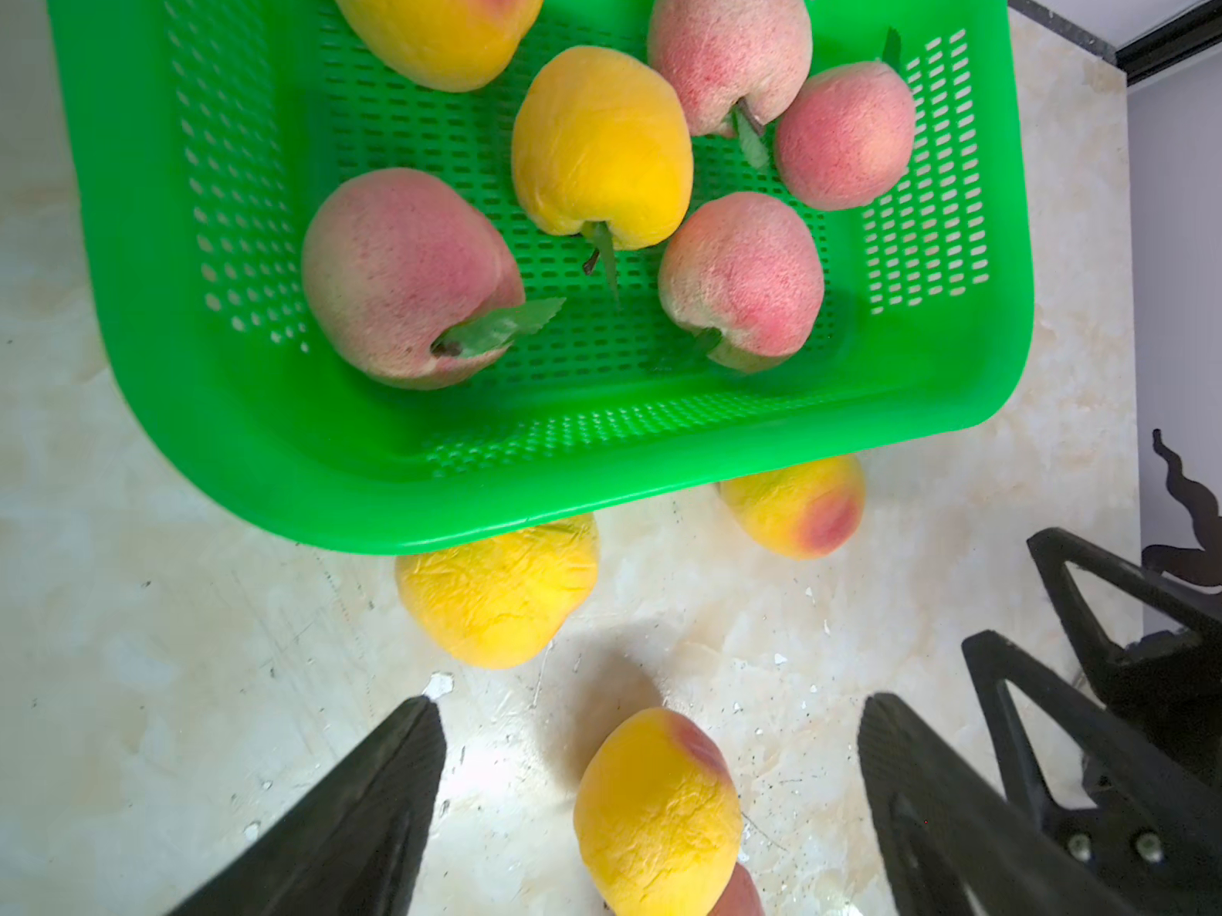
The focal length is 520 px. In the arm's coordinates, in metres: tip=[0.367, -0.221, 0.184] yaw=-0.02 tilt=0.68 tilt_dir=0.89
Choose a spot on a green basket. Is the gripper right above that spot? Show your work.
Green basket: pixel (230, 97)
Going straight down, the gripper lands at: (521, 602)
Error right in the picture ≈ -0.090 m
Error up in the picture ≈ 0.153 m
Picture right, in the arm's axes = (cos(yaw), sin(yaw)) = (cos(-0.02), sin(-0.02)) = (1.000, -0.020)
Picture up, in the arm's axes = (-sin(yaw), cos(yaw)) = (0.020, 1.000)
Move = error right × picture right + error up × picture up = -0.090 × (1.000, -0.020) + 0.153 × (0.020, 1.000) = (-0.087, 0.155) m
Goal = tip + move = (0.367, -0.221) + (-0.087, 0.155) = (0.280, -0.066) m
Length of the move = √((-0.087)² + 0.155²) = 0.178 m
Lined up (within 0.02 m)? 0.178 ≥ 0.02, so no
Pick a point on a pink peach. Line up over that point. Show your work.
Pink peach: pixel (410, 265)
Going straight down, the gripper lands at: (521, 602)
Error right in the picture ≈ -0.038 m
Error up in the picture ≈ 0.105 m
Picture right, in the arm's axes = (cos(yaw), sin(yaw)) = (cos(-0.02), sin(-0.02)) = (1.000, -0.020)
Picture up, in the arm's axes = (-sin(yaw), cos(yaw)) = (0.020, 1.000)
Move = error right × picture right + error up × picture up = -0.038 × (1.000, -0.020) + 0.105 × (0.020, 1.000) = (-0.036, 0.106) m
Goal = tip + move = (0.367, -0.221) + (-0.036, 0.106) = (0.331, -0.115) m
Length of the move = √((-0.036)² + 0.106²) = 0.112 m
Lined up to begin with (within 0.02 m)? 0.112 ≥ 0.02, so no
